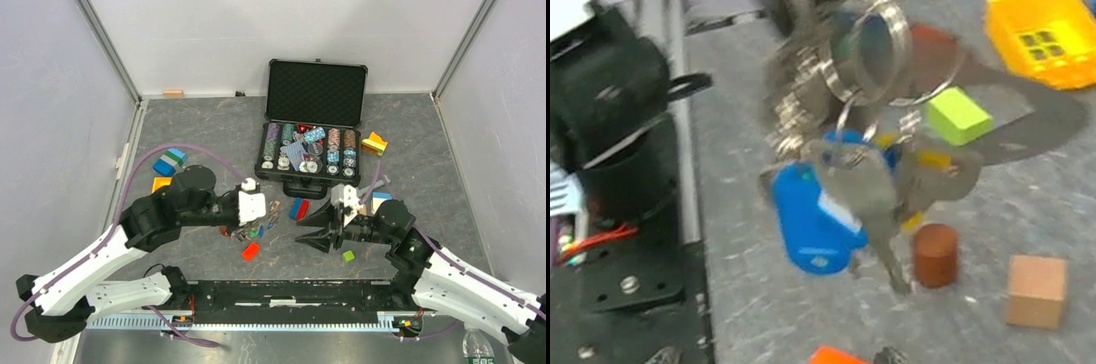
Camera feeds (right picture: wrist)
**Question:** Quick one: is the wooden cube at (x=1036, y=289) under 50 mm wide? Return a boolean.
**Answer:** True

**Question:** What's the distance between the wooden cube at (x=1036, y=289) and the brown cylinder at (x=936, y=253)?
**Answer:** 61 mm

